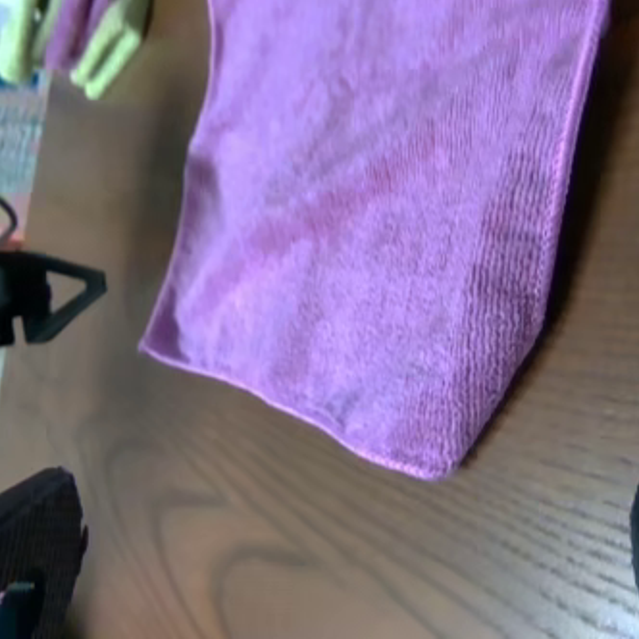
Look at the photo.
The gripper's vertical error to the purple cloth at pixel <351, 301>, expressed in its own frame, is 0.040 m down.
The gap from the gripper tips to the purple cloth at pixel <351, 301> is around 0.165 m.
